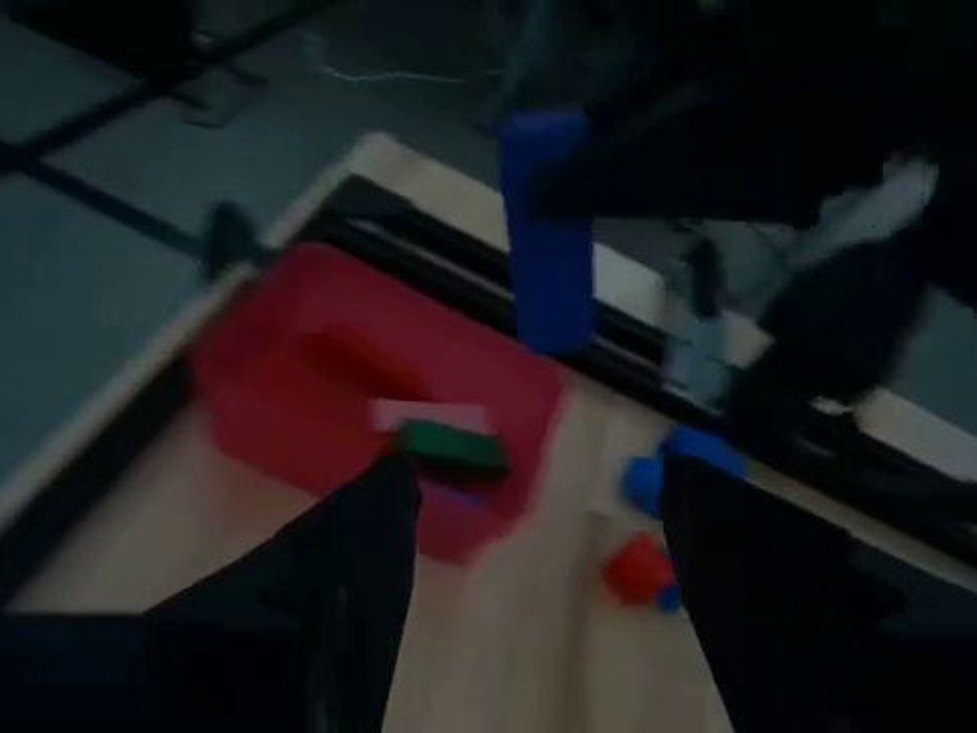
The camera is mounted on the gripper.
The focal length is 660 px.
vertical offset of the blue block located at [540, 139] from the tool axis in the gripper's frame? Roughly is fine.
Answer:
5 centimeters up.
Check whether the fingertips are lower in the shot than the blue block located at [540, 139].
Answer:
Yes.
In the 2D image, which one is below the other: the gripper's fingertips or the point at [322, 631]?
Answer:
The point at [322, 631].
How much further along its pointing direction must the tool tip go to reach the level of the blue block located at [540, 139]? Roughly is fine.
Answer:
Approximately 10 centimeters.
